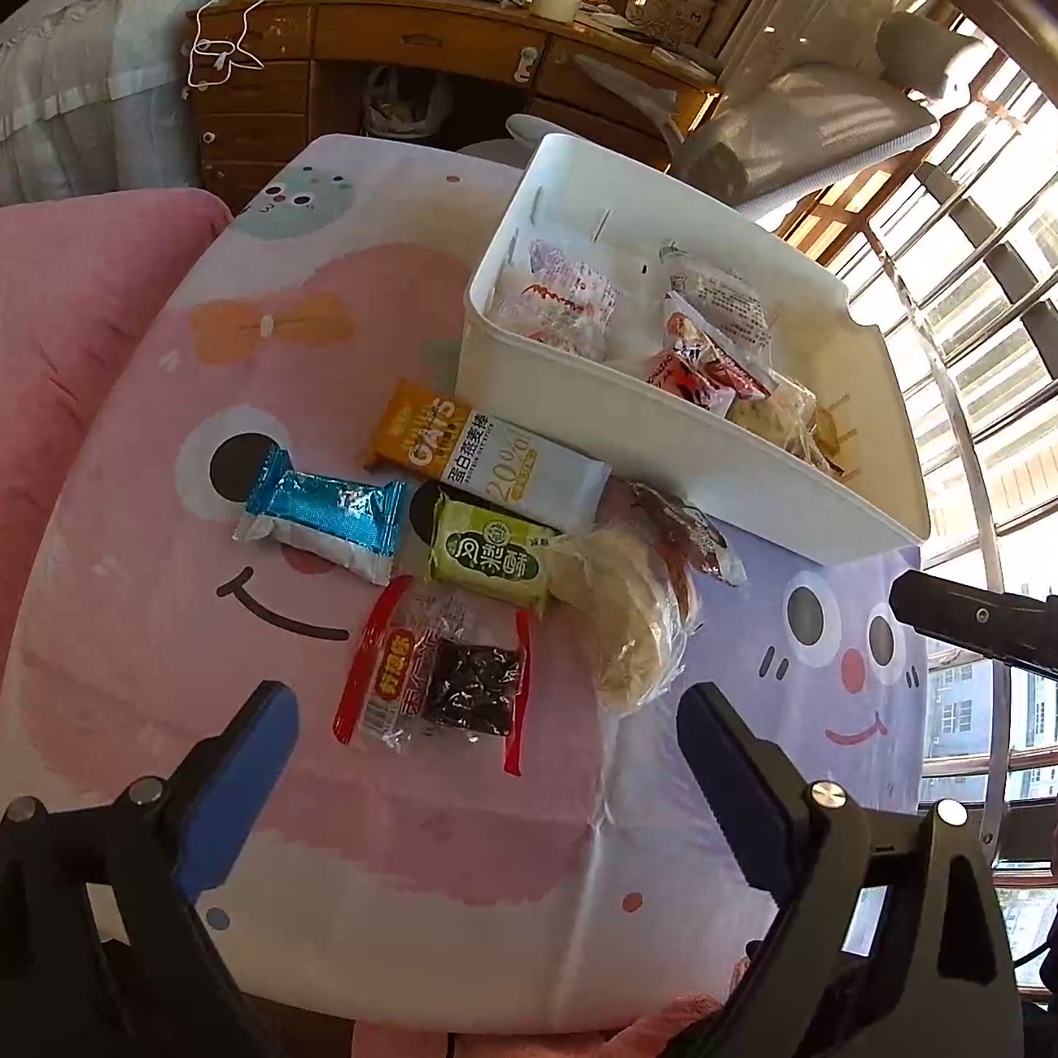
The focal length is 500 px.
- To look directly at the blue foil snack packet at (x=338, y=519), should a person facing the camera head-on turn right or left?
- Right.
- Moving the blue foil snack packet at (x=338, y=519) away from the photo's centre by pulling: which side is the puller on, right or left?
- Left.
